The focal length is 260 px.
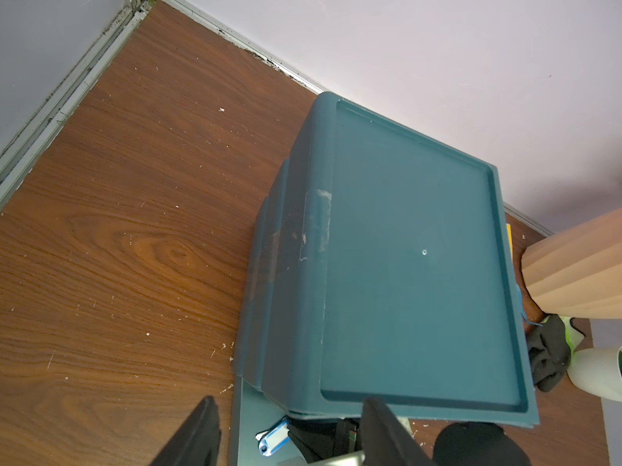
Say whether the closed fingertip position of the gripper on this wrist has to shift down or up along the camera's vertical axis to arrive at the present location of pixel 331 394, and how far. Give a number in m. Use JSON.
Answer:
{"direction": "down", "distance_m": 0.024}

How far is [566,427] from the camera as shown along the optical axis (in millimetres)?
541

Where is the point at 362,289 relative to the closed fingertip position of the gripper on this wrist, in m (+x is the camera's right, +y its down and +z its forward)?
(0.040, -0.023, 0.077)

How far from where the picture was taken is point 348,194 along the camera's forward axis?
0.187m

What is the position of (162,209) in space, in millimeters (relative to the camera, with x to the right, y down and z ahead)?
(-203, -29, 342)

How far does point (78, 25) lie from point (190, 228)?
304 millimetres

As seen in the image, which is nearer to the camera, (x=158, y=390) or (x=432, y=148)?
(x=432, y=148)

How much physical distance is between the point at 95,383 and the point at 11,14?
38.0cm

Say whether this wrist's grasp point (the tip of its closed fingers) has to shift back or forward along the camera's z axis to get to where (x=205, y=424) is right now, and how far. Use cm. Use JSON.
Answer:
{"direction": "back", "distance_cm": 1.9}

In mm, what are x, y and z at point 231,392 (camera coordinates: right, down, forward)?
(-99, 186, 305)

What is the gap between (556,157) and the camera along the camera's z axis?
0.552 m

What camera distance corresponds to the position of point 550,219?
2.221 ft

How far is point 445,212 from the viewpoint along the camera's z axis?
0.224 metres

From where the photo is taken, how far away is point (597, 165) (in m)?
0.544

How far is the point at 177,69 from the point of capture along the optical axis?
1.393 feet

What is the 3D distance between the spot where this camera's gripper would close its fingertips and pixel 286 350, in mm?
58

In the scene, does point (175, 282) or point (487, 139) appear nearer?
point (175, 282)

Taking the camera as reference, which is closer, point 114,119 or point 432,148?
point 432,148

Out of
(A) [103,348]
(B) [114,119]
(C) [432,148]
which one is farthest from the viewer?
(B) [114,119]

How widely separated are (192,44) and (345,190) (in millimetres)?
444

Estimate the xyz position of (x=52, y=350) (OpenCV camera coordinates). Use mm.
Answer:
(-276, 117, 247)

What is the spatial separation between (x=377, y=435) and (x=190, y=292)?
12.10 inches

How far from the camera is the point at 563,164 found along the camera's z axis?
0.560 m

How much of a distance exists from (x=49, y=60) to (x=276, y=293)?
42.0cm

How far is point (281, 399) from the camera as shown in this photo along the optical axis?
0.446ft

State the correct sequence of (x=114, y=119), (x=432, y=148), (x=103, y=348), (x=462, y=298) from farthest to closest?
1. (x=114, y=119)
2. (x=103, y=348)
3. (x=432, y=148)
4. (x=462, y=298)

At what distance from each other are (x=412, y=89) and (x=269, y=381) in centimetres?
52.7
